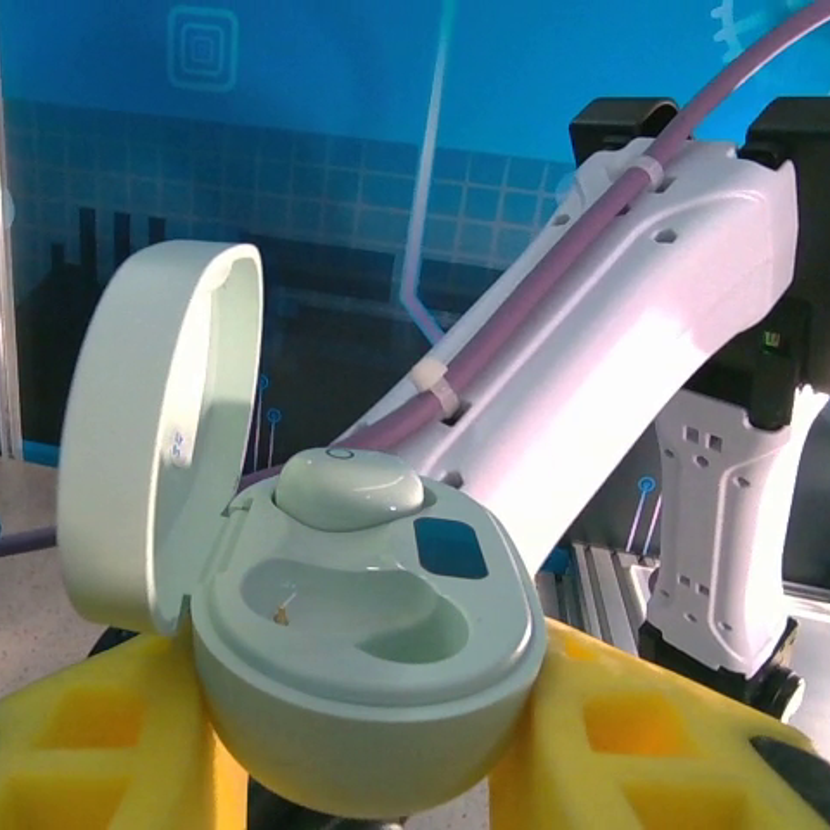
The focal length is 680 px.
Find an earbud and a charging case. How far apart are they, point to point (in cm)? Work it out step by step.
Earbud: at (350, 490), depth ~ 9.6 cm
Charging case: at (358, 675), depth ~ 6.9 cm
Gap in the image plane ~ 1.6 cm
Depth gap = 9.6 - 6.9 = 2.7 cm
Distance = sqrt(gap in the image plane**2 + depth gap**2) = sqrt(1.6**2 + 2.7**2) = 3.1 cm
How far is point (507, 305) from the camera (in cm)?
18.2
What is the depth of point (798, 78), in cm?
59.0
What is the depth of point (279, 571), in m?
0.086
